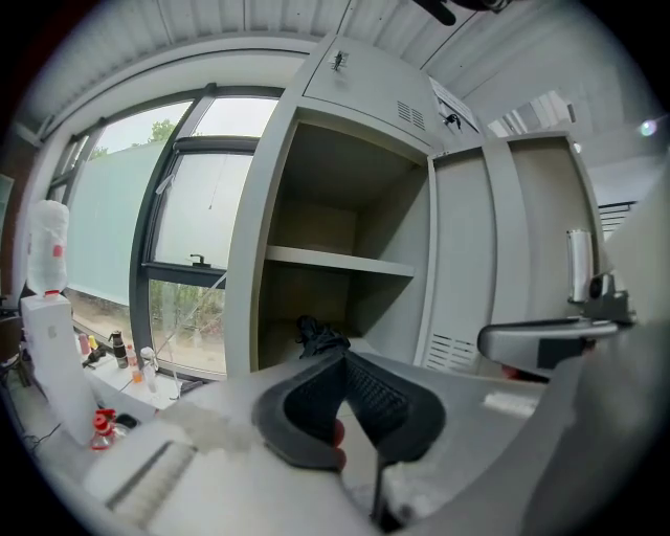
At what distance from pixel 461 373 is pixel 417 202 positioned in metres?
0.315

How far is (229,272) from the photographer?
148 millimetres

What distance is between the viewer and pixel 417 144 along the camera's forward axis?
0.225 metres

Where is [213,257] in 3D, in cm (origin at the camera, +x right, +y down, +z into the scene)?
(-66.1, -6.5, 70.8)

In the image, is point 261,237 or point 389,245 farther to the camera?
point 389,245

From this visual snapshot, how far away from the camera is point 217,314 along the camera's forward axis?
73.7cm

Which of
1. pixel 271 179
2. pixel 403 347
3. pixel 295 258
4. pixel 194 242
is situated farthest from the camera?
pixel 194 242

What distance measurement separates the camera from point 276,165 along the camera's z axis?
0.164m

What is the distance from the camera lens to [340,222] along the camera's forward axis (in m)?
0.609

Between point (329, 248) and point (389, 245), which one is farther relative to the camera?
point (329, 248)

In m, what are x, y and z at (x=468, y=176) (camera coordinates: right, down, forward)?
(0.207, -0.148, 0.187)

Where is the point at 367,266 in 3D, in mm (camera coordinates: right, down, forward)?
(49, -5, 258)

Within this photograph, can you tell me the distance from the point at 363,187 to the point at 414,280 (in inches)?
11.17

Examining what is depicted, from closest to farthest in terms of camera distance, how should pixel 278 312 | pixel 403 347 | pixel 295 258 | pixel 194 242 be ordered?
pixel 295 258, pixel 403 347, pixel 278 312, pixel 194 242

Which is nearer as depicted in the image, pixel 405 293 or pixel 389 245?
pixel 405 293

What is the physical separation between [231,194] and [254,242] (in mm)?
863

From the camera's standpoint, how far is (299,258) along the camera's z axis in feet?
0.748

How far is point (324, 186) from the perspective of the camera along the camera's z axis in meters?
0.426

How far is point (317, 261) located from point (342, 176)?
251 millimetres

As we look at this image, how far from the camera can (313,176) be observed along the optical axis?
1.218 feet

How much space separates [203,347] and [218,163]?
1.097 meters

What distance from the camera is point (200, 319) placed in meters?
0.709

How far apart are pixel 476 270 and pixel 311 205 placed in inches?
21.45
